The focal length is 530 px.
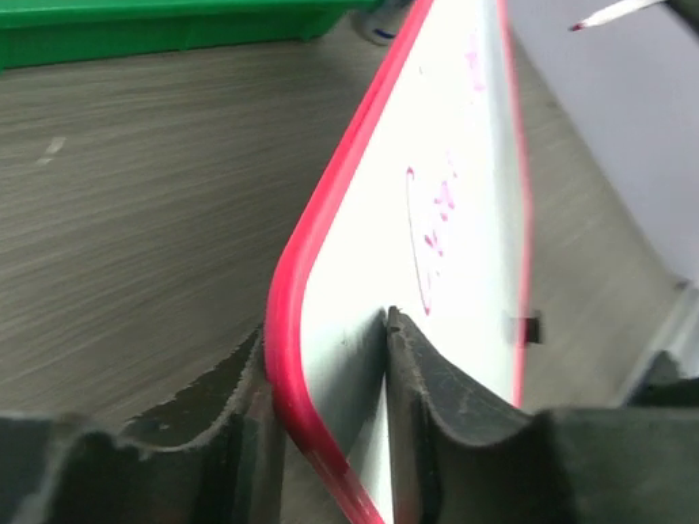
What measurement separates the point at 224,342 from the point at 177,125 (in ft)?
0.497

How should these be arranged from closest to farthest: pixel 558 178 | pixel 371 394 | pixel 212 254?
pixel 371 394 → pixel 212 254 → pixel 558 178

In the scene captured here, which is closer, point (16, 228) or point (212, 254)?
point (16, 228)

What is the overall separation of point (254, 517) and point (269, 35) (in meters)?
0.423

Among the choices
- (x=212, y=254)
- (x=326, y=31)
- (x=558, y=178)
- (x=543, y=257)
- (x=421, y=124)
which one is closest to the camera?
(x=421, y=124)

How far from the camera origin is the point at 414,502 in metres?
0.075

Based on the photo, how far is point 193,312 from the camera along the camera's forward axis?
0.310 meters

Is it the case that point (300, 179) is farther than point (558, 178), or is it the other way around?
point (558, 178)

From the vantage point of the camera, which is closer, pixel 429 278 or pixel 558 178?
pixel 429 278

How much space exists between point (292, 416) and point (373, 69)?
1.525 ft

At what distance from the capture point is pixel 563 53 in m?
0.758

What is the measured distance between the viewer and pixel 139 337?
0.939 feet

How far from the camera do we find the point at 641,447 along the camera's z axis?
3.3 centimetres

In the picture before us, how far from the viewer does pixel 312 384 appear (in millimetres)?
111

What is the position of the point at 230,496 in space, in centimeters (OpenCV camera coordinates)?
(-1.4, 2.7, 6.1)

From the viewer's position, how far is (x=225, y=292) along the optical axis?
0.328 metres

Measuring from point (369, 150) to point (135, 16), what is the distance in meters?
0.229

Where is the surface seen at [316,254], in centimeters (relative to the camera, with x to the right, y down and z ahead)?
(-0.7, -0.2, 11.8)

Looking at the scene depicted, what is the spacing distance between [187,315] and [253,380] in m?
0.226

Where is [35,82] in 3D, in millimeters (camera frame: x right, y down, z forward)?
(-185, -106, 309)

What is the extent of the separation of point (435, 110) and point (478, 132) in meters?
0.089

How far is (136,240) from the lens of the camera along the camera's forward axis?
307 millimetres

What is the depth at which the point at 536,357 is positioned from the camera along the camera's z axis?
1.585ft
